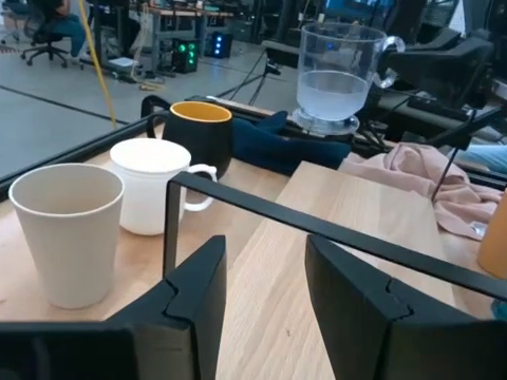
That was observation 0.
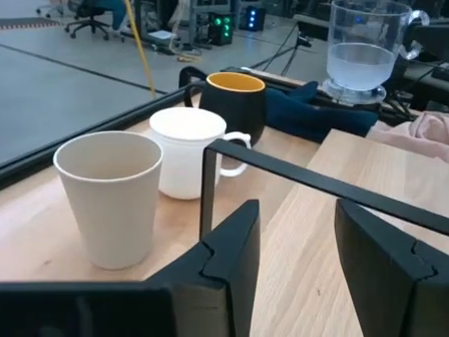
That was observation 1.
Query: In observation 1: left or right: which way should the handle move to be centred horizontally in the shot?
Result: left
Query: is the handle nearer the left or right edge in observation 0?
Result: right
